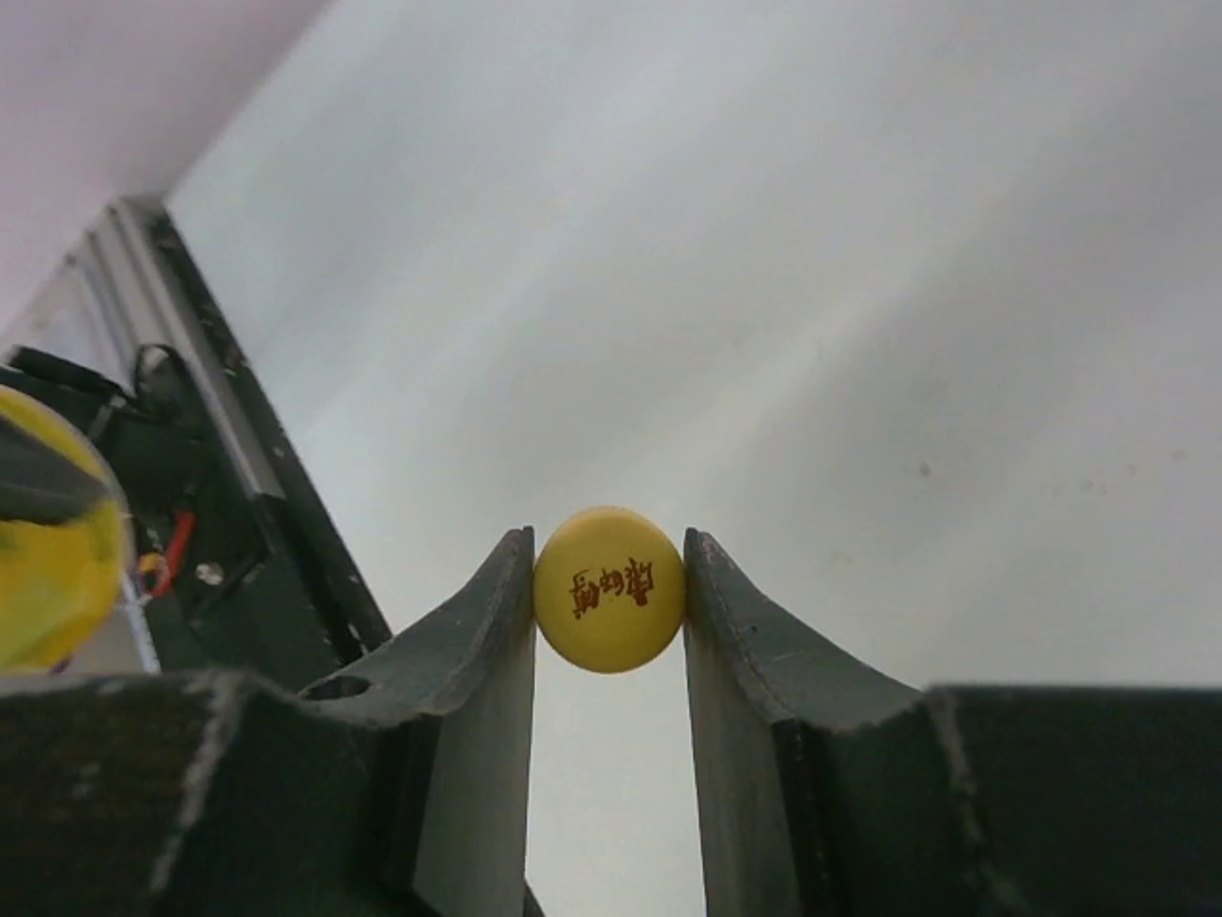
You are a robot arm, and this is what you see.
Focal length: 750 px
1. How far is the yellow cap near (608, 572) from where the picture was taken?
12.9 centimeters.
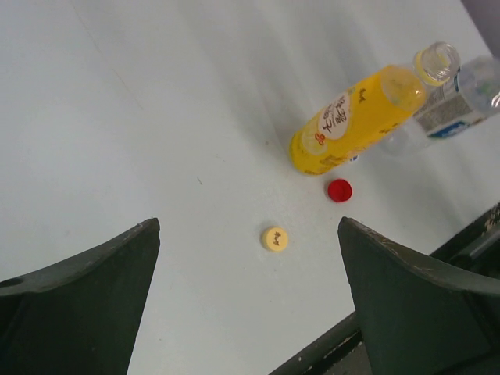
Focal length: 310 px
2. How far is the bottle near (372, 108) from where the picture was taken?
27.5 centimeters.
